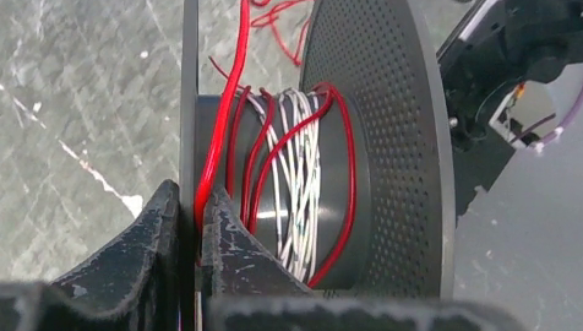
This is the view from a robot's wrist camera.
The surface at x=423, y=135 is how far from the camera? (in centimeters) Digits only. 15.1
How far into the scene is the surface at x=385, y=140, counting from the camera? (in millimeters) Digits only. 171
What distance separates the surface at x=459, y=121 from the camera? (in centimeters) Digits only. 58.2
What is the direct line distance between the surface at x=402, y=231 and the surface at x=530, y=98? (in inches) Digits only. 20.9
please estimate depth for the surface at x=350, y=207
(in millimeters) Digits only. 181
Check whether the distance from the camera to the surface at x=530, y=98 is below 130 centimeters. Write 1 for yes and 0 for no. 1
